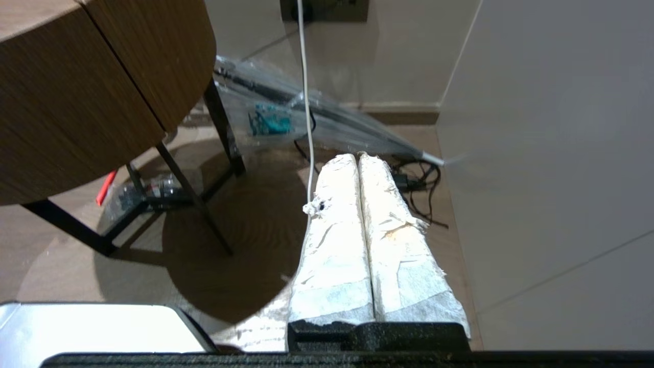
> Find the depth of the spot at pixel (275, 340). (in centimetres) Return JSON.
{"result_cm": 68.8}
